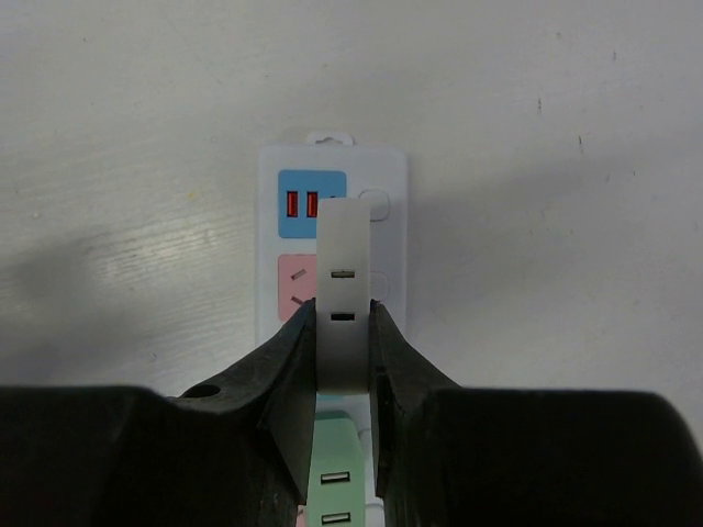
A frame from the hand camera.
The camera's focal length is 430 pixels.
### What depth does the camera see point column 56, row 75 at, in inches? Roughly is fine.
Around 9 in.

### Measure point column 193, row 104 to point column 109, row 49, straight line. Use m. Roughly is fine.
approx 0.05 m

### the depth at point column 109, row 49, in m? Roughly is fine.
About 0.22 m.

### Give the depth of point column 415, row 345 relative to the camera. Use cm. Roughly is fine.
Roughly 26 cm.

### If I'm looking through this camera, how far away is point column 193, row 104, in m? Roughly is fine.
Somewhere near 0.23 m.

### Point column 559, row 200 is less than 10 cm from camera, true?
no

